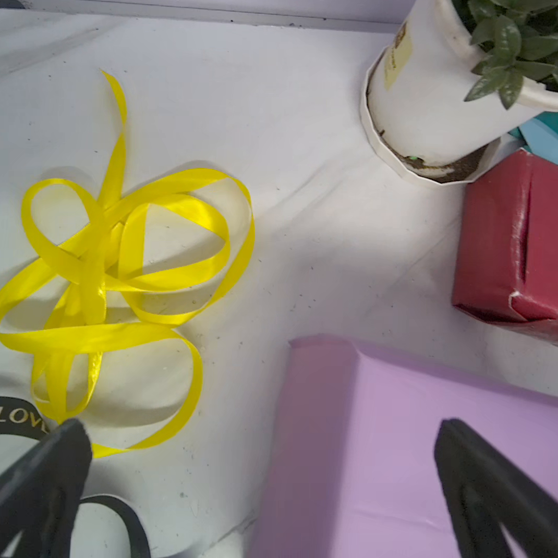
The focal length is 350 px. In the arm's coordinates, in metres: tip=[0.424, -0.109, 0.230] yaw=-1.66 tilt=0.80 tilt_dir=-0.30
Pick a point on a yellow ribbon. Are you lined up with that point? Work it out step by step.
Yellow ribbon: at (100, 259)
Spot straight below the gripper: (215, 386)
Error right in the image ≈ -0.099 m
Error up in the image ≈ 0.094 m
Image right, in the arm's axes = (cos(yaw), sin(yaw)) = (cos(-1.66), sin(-1.66)) = (-0.089, -0.996)
Image up, in the arm's axes = (-sin(yaw), cos(yaw)) = (0.996, -0.089)
Move = error right · image right + error up · image up = -0.099 · (-0.089, -0.996) + 0.094 · (0.996, -0.089) = (0.102, 0.090) m
Goal = tip + move = (0.424, -0.109) + (0.102, 0.090) = (0.526, -0.019) m
Length of the move = √(0.102² + 0.090²) = 0.136 m
Lined up (within 0.02 m)? 0.136 ≥ 0.02, so no
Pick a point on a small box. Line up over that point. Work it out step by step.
Small box: at (548, 278)
Spot straight below the gripper: (215, 386)
Error right in the image ≈ 0.263 m
Error up in the image ≈ 0.078 m
Image right, in the arm's axes = (cos(yaw), sin(yaw)) = (cos(-1.66), sin(-1.66)) = (-0.089, -0.996)
Image up, in the arm's axes = (-sin(yaw), cos(yaw)) = (0.996, -0.089)
Move = error right · image right + error up · image up = 0.263 · (-0.089, -0.996) + 0.078 · (0.996, -0.089) = (0.054, -0.269) m
Goal = tip + move = (0.424, -0.109) + (0.054, -0.269) = (0.478, -0.378) m
Length of the move = √(0.054² + (-0.269)²) = 0.274 m
Already lined up (within 0.02 m)? 0.274 ≥ 0.02, so no
